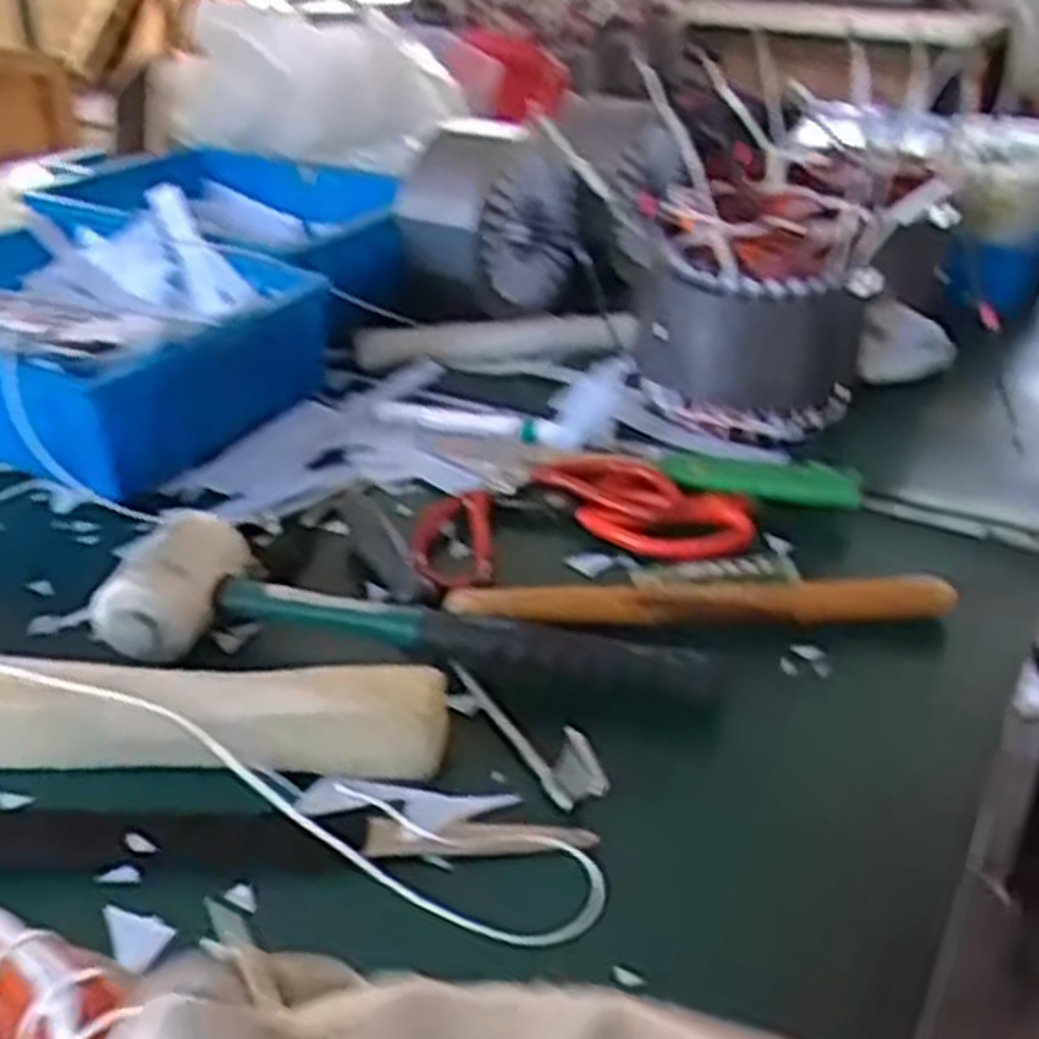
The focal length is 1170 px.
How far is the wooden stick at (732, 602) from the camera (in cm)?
58.3
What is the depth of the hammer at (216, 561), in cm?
55.1
